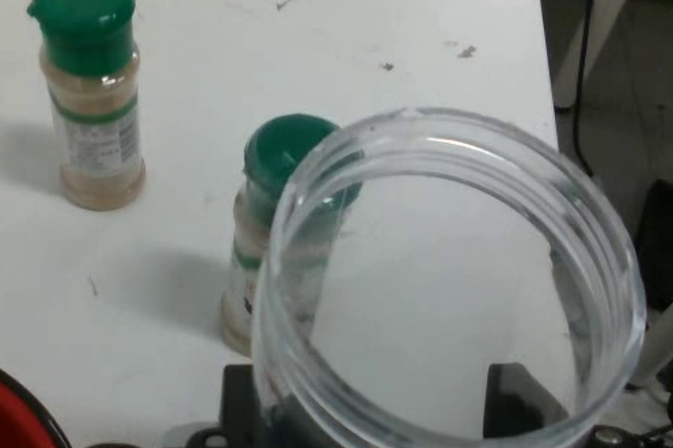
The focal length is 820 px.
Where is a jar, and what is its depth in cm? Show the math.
Position in the image: (90, 60)
Opposite edges: (50, 99), (135, 92)
Apparent span = √((135 − 50)² + (99 − 92)²) = 85 px
Physical span ≈ 3.3 cm
Distance = focal length × physical span ÷ apparent span = 820 × 3.3 ÷ 85 = 31.8 cm
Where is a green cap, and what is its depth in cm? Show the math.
Position in the image: (84, 19)
Opposite edges: (42, 31), (130, 31)
Apparent span = 130 − 42 = 88 px
Physical span ≈ 3.1 cm
Distance = focal length × physical span ÷ apparent span = 820 × 3.1 ÷ 88 = 28.9 cm
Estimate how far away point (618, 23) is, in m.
1.329
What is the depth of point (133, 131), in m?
0.345
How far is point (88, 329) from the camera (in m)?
0.338
